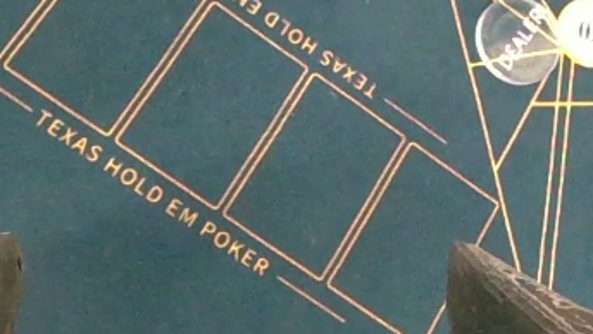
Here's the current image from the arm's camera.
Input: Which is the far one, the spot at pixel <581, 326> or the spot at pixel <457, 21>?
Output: spot at pixel <457, 21>
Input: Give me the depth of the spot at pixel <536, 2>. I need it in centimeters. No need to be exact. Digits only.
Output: 43
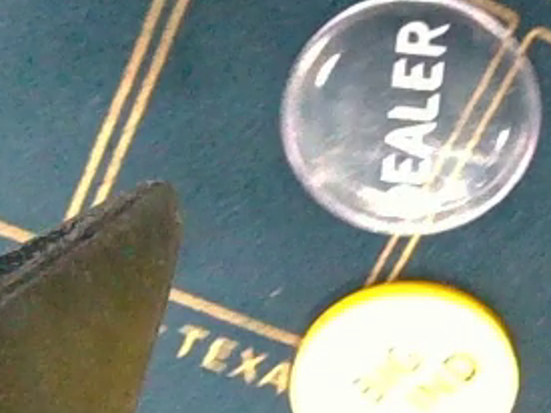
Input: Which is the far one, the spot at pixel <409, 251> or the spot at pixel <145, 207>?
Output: spot at pixel <409, 251>
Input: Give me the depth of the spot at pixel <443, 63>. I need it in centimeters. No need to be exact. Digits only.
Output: 17
